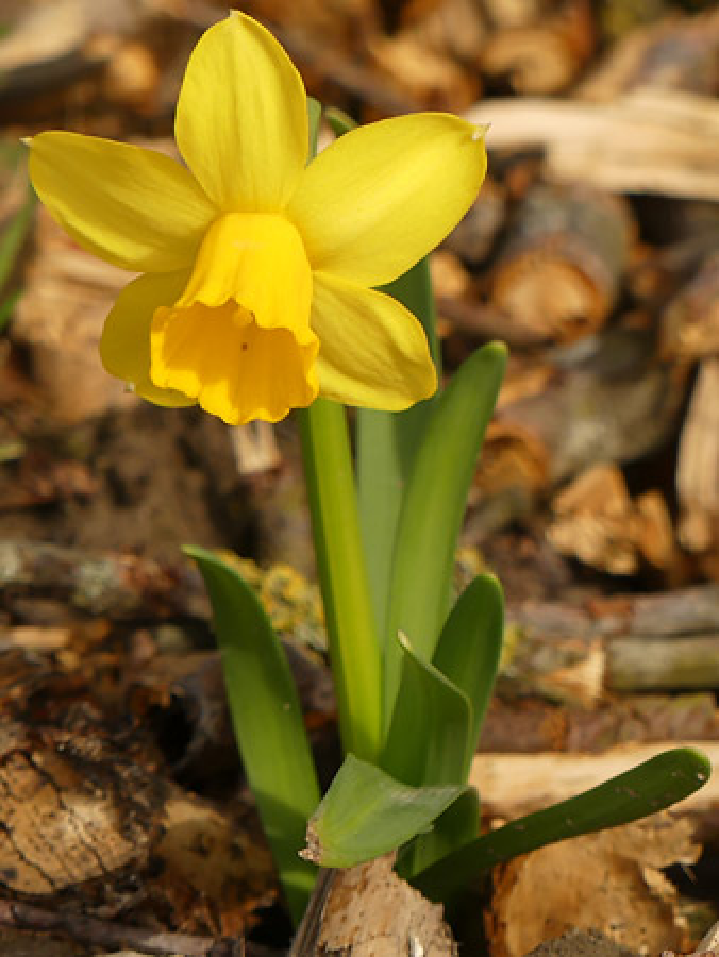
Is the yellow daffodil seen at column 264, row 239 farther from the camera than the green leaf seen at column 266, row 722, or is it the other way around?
green leaf
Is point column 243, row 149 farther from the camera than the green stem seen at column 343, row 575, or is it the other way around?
green stem seen at column 343, row 575
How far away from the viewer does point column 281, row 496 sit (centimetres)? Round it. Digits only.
39
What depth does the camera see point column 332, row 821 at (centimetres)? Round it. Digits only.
23
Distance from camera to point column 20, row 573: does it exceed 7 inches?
yes
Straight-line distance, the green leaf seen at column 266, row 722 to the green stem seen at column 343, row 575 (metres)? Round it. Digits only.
0.03
